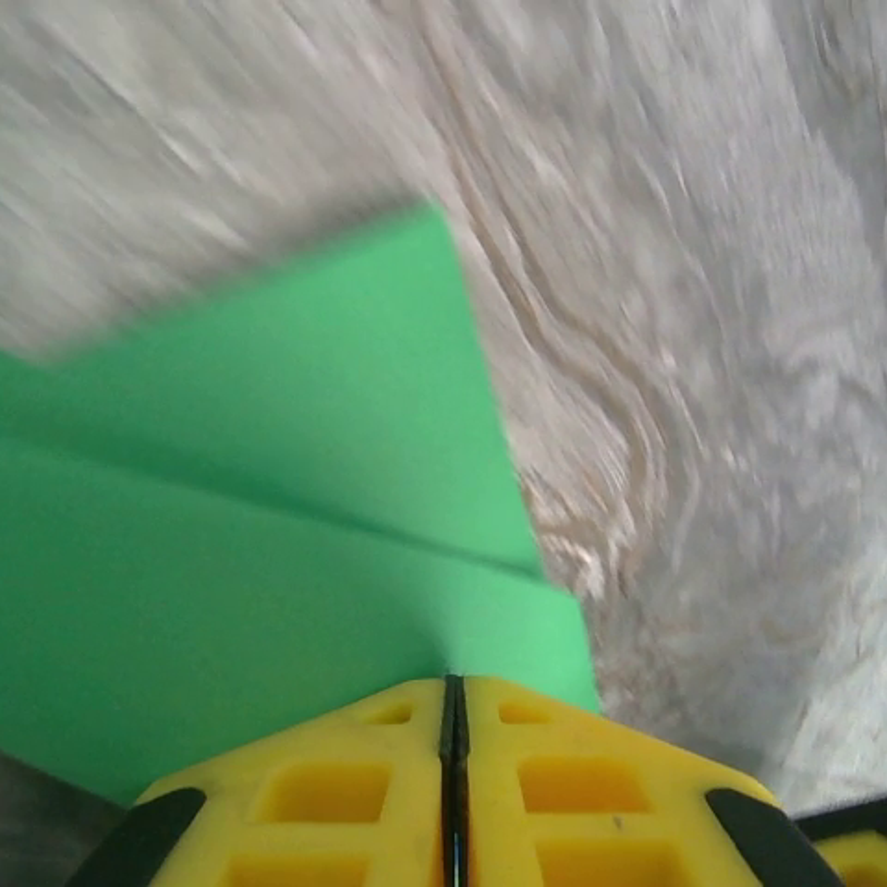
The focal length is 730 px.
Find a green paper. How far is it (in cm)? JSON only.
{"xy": [109, 623], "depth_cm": 6.2}
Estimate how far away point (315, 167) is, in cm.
7.8
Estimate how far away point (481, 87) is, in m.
0.09
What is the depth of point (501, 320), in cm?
10.1
